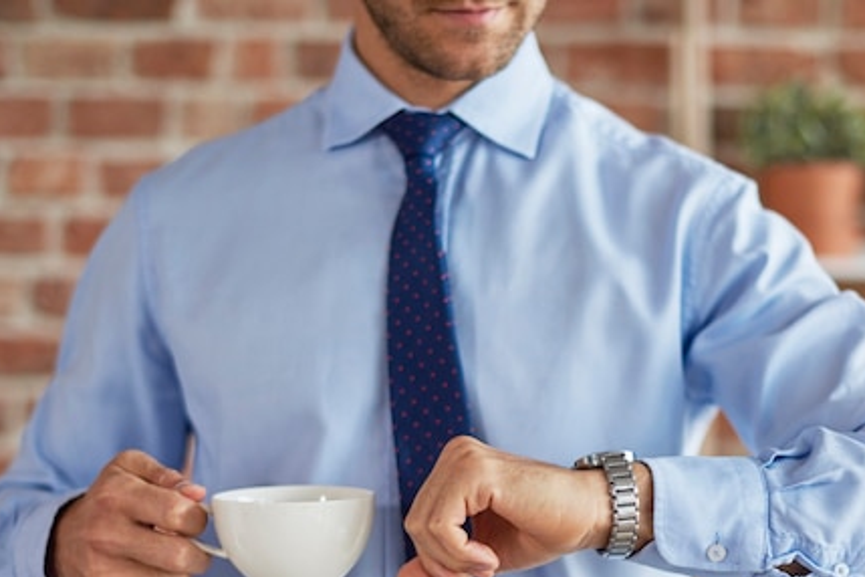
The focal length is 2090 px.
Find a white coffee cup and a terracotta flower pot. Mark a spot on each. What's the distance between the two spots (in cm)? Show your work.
White coffee cup: pixel (291, 533), depth ~ 131.1 cm
Terracotta flower pot: pixel (819, 202), depth ~ 225.2 cm
Offset in the image plane ~ 58.2 cm
Depth offset = 225.2 - 131.1 = 94.1 cm
Straight-line distance = sqrt(offset in the image plane**2 + depth offset**2) = sqrt(58.2**2 + 94.1**2) = 110.6 cm
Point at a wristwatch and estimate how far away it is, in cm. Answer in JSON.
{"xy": [620, 499], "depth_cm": 128.8}
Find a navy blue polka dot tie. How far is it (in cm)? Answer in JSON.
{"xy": [418, 444], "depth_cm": 143.9}
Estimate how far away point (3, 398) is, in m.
2.38
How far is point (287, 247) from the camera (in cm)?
152.5
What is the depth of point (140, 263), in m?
1.56
